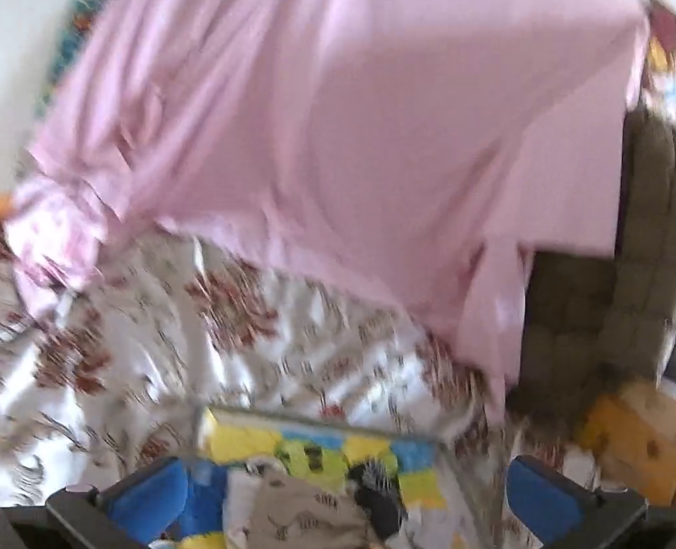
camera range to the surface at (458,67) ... 42.9in
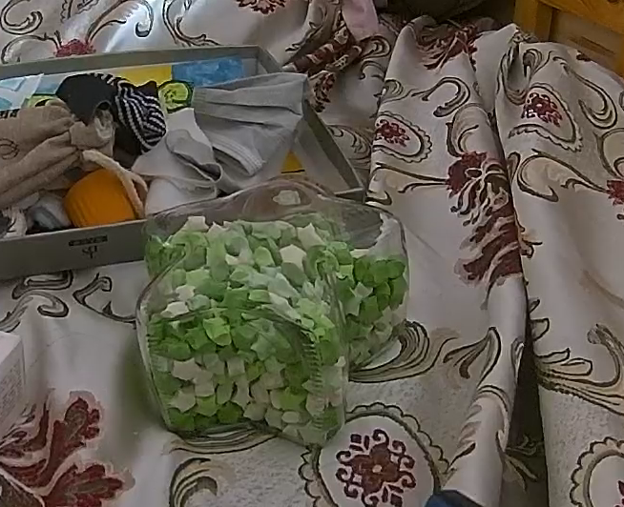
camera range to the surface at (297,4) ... 29.1in
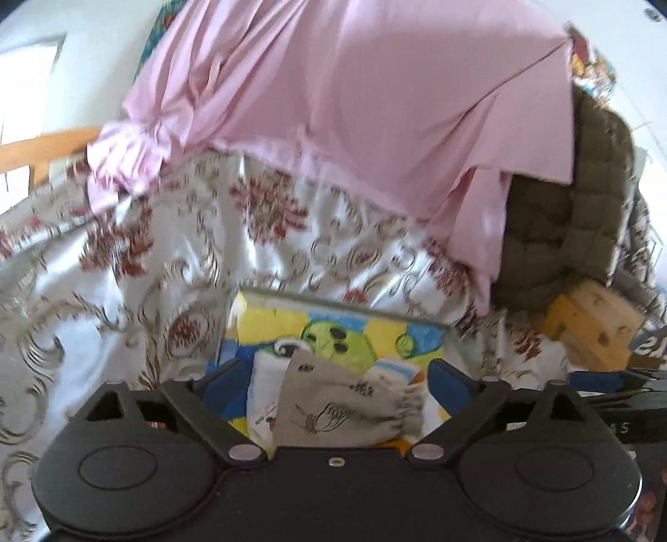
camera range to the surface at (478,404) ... 3.1in
